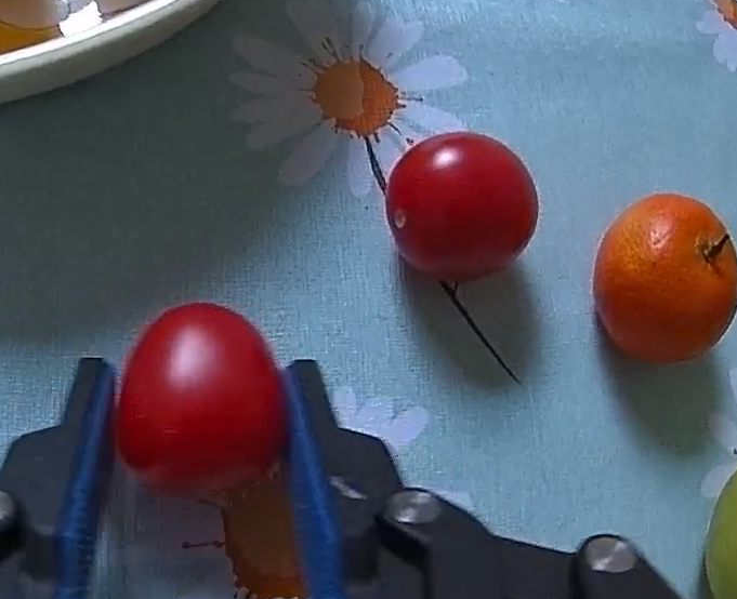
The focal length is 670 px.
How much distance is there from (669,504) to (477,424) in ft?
0.187

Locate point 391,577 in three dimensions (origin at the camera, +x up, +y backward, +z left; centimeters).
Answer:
(-3.5, -8.0, -0.5)

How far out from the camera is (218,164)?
0.468ft

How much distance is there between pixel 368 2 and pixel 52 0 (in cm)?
8.4

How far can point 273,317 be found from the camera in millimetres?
135

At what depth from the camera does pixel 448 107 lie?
0.538ft

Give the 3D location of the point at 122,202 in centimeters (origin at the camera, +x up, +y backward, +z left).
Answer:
(2.1, -13.4, 5.2)

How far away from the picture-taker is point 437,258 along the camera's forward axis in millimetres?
132

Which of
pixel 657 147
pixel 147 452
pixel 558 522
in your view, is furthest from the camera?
pixel 657 147

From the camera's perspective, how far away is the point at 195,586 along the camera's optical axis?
0.115 meters

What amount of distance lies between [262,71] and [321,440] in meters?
0.095

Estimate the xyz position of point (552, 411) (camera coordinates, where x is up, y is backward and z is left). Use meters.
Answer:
(-0.025, -0.145, -0.042)

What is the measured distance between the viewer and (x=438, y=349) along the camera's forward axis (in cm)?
14.2

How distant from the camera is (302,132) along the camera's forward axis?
5.94 inches

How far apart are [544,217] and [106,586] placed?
0.127 metres

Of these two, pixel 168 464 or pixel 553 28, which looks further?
pixel 553 28

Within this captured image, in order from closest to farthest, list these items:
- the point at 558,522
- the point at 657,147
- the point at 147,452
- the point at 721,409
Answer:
the point at 147,452
the point at 558,522
the point at 721,409
the point at 657,147

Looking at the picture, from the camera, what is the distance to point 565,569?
0.084m

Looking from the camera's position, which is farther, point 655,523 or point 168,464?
point 655,523

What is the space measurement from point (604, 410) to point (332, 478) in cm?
8.2

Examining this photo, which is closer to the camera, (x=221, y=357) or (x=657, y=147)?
(x=221, y=357)

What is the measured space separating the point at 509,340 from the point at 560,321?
0.049 feet

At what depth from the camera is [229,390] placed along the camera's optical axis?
0.345 ft
